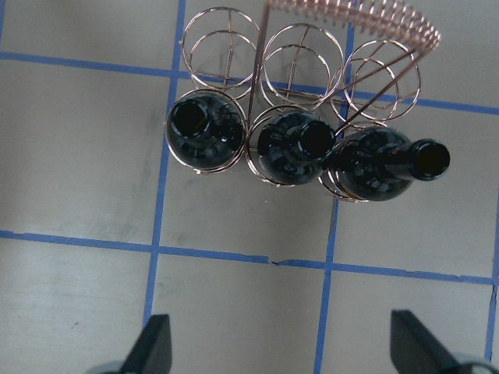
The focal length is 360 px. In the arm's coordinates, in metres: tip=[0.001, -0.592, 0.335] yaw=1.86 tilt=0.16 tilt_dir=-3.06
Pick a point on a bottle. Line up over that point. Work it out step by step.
Bottle: pixel (376, 163)
Where the gripper would land: (253, 245)
Offset right in the image ≈ 0.102 m
Offset up in the image ≈ 0.088 m
Image right, in the arm's axes = (cos(yaw), sin(yaw)) = (cos(1.86), sin(1.86)) = (-0.285, 0.958)
Image up, in the arm's axes = (-sin(yaw), cos(yaw)) = (-0.958, -0.285)
Move = offset right · image right + offset up · image up = 0.102 · (-0.285, 0.958) + 0.088 · (-0.958, -0.285) = (-0.113, 0.073) m
New position = tip + move = (0.001, -0.592) + (-0.113, 0.073) = (-0.112, -0.519) m
Distance to move = √((-0.113)² + 0.073²) = 0.135 m
Lined up before the move (within 0.02 m)? 0.135 ≥ 0.02, so no
